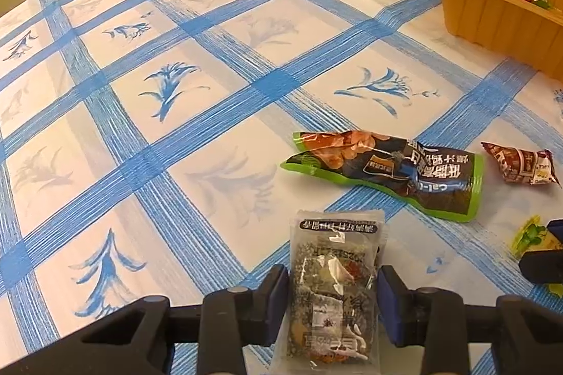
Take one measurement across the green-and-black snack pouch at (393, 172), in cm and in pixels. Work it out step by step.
Actual span ≈ 10.6 cm
Endpoints: (294, 153), (479, 190)
Span in the image = √((479 - 294)² + (190 - 153)²) = 189 px
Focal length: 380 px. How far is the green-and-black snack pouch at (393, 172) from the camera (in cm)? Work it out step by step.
Depth = focal length · actual span / span in the image = 380 · 10.6 / 189 = 21.3 cm
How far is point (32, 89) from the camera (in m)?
0.28
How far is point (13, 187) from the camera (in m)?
0.21
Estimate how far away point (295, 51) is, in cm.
29.5
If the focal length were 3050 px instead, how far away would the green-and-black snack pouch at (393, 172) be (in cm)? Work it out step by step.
Depth = focal length · actual span / span in the image = 3050 · 10.6 / 189 = 171.1 cm
